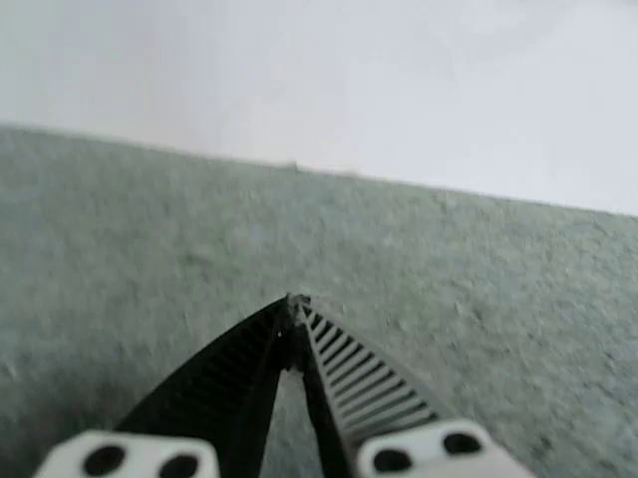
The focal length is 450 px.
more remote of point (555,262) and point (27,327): point (555,262)
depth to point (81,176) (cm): 39.8
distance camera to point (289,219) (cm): 38.6
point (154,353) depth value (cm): 25.5
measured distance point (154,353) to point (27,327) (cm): 7.5
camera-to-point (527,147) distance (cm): 44.7
